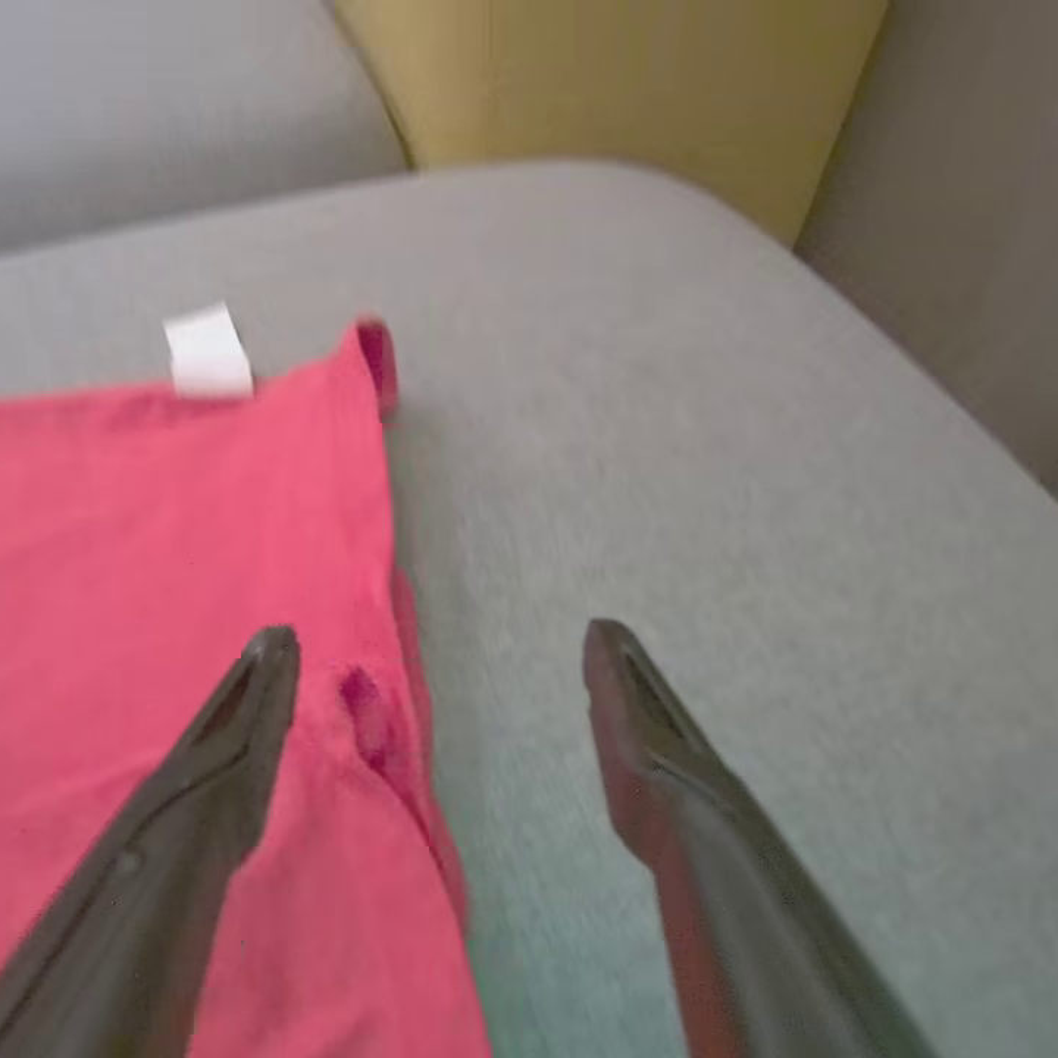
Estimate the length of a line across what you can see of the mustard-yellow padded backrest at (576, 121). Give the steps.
Actual size: about 31.9 cm
Opposite edges: (396, 121), (842, 121)
Size in pixels = 842 - 396 = 446 px
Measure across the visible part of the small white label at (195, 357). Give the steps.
Actual size: about 2.7 cm
Opposite edges: (170, 362), (242, 348)
Size in pixels = sqrt((242 - 170)^2 + (362 - 348)^2) = 73 px
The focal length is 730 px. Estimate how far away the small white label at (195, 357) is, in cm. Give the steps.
Distance = focal length * actual size / size in pixels = 730 * 2.7 / 73 = 27.0 cm
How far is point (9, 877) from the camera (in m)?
0.15
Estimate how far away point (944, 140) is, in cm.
47.1
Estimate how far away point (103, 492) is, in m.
0.22
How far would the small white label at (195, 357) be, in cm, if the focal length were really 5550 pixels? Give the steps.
Distance = focal length * actual size / size in pixels = 5550 * 2.7 / 73 = 205.3 cm
